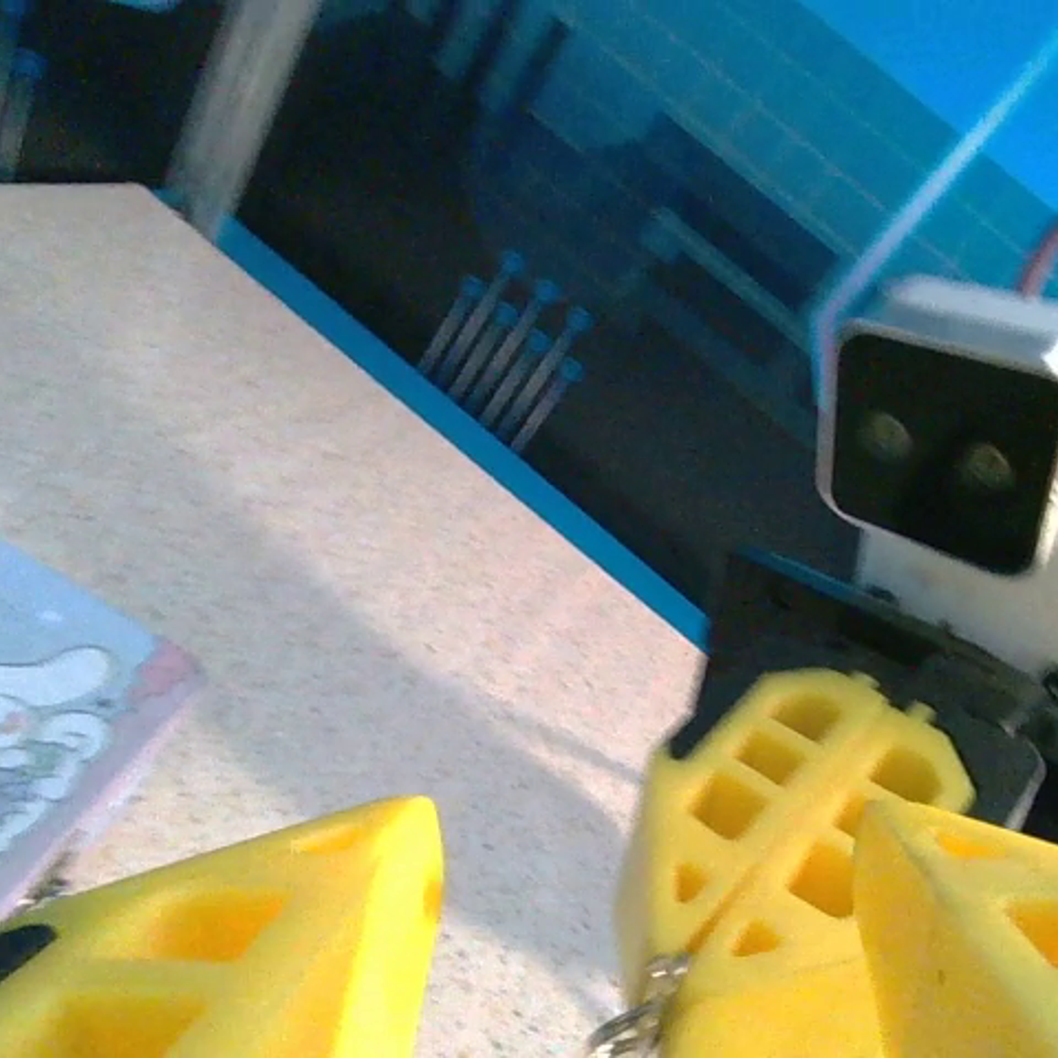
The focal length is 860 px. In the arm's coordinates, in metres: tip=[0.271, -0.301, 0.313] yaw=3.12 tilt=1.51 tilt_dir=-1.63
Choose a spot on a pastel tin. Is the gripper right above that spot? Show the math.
Pastel tin: pixel (18, 730)
Where the gripper would land: below the image
Offset right in the image ≈ -0.104 m
Offset up in the image ≈ 0.141 m
Image right, in the arm's axes = (cos(yaw), sin(yaw)) = (cos(3.12), sin(3.12)) = (-1.000, 0.022)
Image up, in the arm's axes = (-sin(yaw), cos(yaw)) = (-0.022, -1.000)
Move = offset right × image right + offset up × image up = -0.104 × (-1.000, 0.022) + 0.141 × (-0.022, -1.000) = (0.101, -0.143) m
Target = tip + move = (0.271, -0.301) + (0.101, -0.143) = (0.372, -0.444) m
Distance to move = √(0.101² + (-0.143)²) = 0.175 m
Lined up (within 0.02 m)? 0.175 ≥ 0.02, so no
